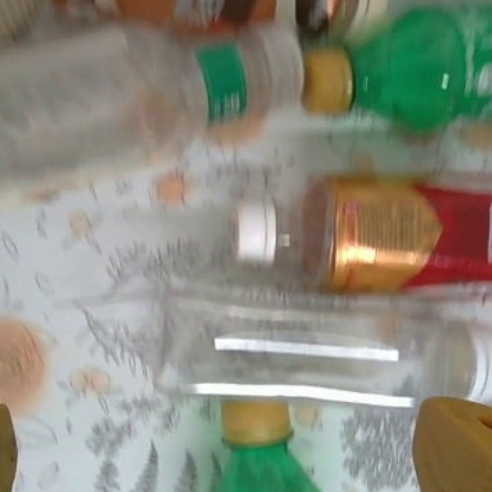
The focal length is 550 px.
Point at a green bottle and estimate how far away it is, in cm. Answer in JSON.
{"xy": [473, 61], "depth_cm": 24.4}
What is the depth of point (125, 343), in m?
0.27
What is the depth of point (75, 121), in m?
0.25
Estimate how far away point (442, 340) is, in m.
0.25
